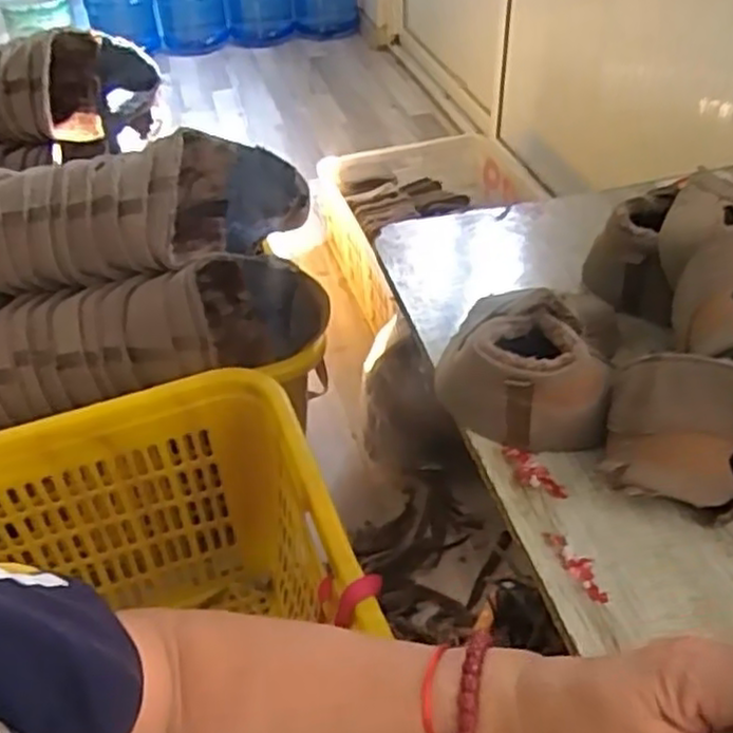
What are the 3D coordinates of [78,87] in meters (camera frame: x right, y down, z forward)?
(-0.543, -0.527, 1.444)

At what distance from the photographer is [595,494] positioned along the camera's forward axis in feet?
2.081

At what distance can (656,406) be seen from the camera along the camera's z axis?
577 millimetres

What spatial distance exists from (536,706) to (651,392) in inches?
12.87

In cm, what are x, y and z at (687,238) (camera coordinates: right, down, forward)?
(29.3, -11.7, 69.9)

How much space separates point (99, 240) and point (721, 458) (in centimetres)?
77.5

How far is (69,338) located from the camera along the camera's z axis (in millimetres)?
997

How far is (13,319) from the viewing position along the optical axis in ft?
3.353

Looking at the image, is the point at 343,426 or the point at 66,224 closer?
the point at 66,224

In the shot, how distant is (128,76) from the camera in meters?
1.404

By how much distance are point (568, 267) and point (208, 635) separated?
2.246ft

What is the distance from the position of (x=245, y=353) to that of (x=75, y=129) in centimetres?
68.7

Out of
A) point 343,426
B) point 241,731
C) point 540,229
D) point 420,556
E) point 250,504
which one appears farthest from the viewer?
point 343,426

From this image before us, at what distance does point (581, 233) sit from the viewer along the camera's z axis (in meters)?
0.940

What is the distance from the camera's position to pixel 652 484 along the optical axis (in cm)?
56.5

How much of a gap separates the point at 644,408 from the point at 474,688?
0.320 m

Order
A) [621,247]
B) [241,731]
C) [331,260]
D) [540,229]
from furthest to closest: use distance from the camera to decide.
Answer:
[331,260] → [540,229] → [621,247] → [241,731]

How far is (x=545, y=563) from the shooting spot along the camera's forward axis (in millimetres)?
581

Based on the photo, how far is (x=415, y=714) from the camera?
1.149 ft

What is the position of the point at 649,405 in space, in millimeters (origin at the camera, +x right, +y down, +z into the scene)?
(215, 29, 583)

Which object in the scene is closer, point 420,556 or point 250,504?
point 250,504

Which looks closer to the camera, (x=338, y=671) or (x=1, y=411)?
(x=338, y=671)

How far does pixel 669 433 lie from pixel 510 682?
29.6 cm
